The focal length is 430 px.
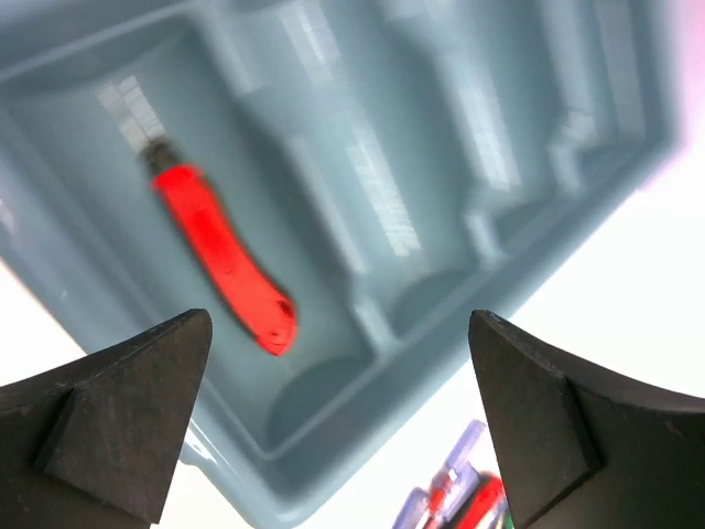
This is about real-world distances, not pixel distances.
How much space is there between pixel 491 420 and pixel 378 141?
25.2 centimetres

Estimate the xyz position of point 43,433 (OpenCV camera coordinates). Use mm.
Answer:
(-52, 27, 71)

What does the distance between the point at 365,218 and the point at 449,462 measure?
271 millimetres

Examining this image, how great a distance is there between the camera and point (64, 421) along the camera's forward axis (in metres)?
0.08

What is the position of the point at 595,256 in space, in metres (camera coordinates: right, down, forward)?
(0.306, -0.018, 0.544)

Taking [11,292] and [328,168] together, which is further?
[328,168]

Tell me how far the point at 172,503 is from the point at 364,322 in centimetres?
18.8

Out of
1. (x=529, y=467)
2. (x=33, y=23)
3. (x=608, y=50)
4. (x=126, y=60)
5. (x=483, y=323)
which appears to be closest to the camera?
(x=529, y=467)

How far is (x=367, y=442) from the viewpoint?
0.892 feet

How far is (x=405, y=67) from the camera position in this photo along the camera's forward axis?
0.29 metres

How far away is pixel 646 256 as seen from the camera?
61.2 centimetres

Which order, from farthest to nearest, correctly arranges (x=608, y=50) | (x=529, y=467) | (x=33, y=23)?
(x=608, y=50) > (x=33, y=23) > (x=529, y=467)

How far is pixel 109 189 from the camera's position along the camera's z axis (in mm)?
253

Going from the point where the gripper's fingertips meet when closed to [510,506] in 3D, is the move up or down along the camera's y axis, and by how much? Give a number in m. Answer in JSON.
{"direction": "down", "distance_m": 0.045}

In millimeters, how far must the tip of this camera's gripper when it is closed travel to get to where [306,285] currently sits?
160

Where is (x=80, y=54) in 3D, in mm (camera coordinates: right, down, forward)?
(-136, -107, 211)

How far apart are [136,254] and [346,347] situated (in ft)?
0.52

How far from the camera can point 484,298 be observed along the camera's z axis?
33.4 centimetres

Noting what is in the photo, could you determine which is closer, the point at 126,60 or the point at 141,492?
the point at 141,492

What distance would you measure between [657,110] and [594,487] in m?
0.47

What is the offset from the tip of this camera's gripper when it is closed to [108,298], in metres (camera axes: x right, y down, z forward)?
(-0.105, -0.004, 0.043)

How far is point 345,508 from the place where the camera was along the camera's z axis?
0.38 meters

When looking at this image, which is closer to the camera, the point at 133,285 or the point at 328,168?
the point at 133,285

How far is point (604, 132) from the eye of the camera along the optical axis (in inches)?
17.64

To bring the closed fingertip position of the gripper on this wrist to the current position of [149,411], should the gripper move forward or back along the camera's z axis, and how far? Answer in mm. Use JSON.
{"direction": "back", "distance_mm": 43}

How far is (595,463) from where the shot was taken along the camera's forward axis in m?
0.07

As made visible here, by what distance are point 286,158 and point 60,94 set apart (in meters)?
0.12
